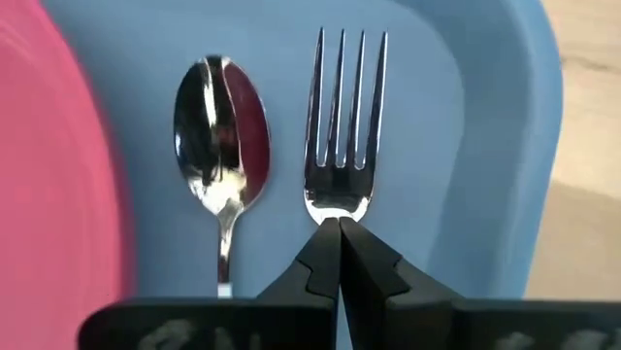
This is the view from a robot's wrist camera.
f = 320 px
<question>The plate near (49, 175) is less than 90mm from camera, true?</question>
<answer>no</answer>
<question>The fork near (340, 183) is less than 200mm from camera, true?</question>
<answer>yes</answer>
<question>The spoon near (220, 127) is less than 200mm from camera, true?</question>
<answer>yes</answer>
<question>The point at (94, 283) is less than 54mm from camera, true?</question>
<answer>no</answer>
